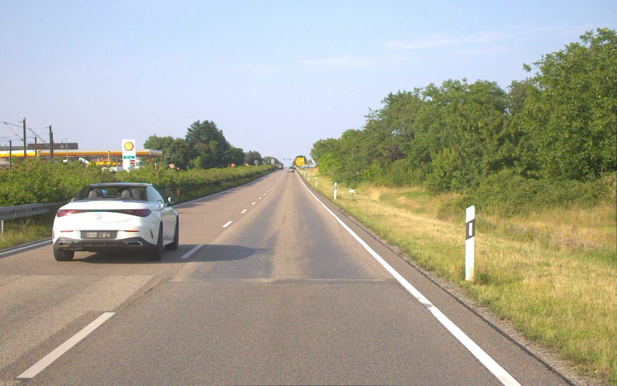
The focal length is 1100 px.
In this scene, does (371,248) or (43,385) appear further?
(371,248)

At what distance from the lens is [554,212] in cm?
4921

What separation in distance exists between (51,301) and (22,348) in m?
3.65

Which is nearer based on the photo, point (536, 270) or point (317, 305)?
point (317, 305)

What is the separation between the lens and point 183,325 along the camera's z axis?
11.3 metres

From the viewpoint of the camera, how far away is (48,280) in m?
16.2

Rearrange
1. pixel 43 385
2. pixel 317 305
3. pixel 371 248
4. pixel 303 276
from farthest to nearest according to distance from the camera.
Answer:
pixel 371 248 → pixel 303 276 → pixel 317 305 → pixel 43 385

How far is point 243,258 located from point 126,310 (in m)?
7.98

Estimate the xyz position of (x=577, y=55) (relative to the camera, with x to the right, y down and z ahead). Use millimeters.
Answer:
(16698, -8137, 67771)

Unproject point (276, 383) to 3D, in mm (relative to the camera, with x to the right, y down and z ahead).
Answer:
(-224, 1426, 8121)

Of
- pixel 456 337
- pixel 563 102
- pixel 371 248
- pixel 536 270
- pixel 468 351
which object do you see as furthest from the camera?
pixel 563 102

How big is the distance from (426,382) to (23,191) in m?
22.0

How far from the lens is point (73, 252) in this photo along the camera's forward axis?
17295 mm

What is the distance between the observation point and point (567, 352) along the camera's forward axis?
9.78m

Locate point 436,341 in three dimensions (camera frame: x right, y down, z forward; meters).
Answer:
(1.20, 1.40, 10.16)

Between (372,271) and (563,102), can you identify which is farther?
(563,102)

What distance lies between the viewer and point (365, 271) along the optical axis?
17.6m

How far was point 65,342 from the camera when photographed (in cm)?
1015

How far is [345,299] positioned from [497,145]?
46.3 m

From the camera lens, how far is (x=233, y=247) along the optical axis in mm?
23574

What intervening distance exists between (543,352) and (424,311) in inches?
96.9

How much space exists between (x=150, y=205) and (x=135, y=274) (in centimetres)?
169

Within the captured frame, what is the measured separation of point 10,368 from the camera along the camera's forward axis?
877cm
